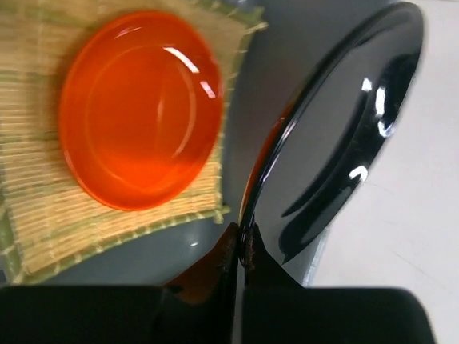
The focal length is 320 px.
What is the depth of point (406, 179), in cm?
63.2
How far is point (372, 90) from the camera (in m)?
0.184
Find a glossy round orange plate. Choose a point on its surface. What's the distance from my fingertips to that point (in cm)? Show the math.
Where the fingertips would meet: at (243, 225), depth ≈ 14.9 cm
Glossy round orange plate: at (141, 107), depth ≈ 23.9 cm
Ahead = object depth - fingertip depth = 23.9 - 14.9 = 9.0 cm
Right of the fingertips ≈ -8.2 cm
Down from the fingertips ≈ -8.0 cm
Straight-line distance = √(ahead² + right² + down²) = √(9.0² + (-8.2)² + (-8.0)²) = 14.6 cm
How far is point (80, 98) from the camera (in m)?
0.195
